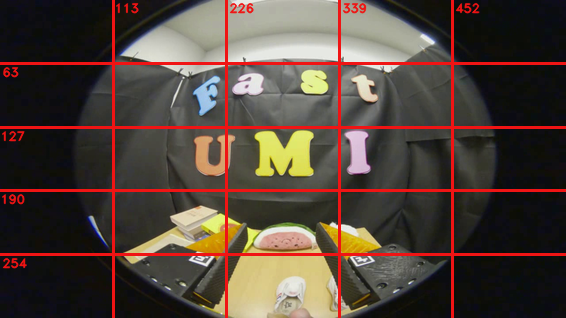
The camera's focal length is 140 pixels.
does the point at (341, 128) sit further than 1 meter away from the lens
no

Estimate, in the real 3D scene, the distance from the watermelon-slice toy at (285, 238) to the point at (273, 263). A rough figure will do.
0.15 meters

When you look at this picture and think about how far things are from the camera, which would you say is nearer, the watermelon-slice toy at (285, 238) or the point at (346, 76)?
the watermelon-slice toy at (285, 238)

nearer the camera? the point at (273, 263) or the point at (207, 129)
the point at (273, 263)

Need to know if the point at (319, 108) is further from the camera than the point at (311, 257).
yes

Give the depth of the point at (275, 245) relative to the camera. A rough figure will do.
0.52 meters

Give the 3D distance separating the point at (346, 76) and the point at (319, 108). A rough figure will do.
0.44 meters

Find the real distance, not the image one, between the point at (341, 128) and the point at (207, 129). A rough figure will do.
0.92 meters

